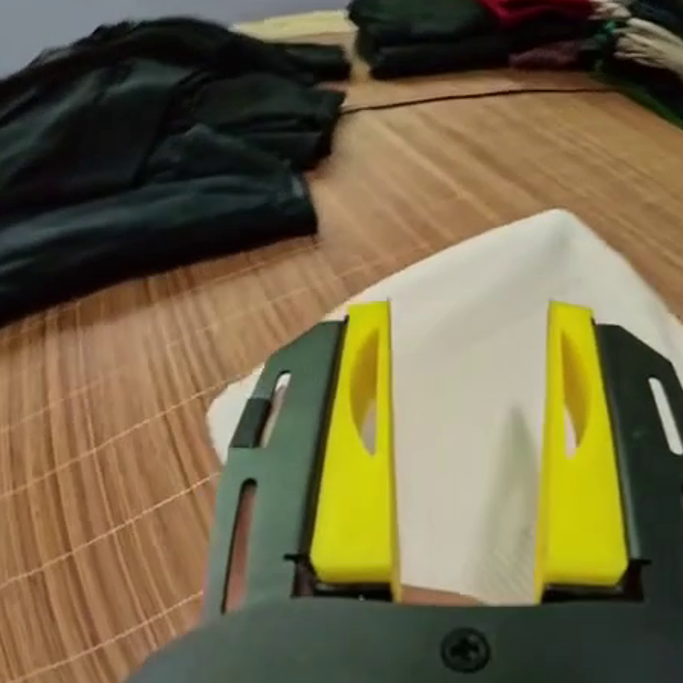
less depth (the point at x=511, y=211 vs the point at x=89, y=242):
The point at x=89, y=242.
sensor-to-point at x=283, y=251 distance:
45.8 centimeters.
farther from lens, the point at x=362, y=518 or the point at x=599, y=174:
The point at x=599, y=174.
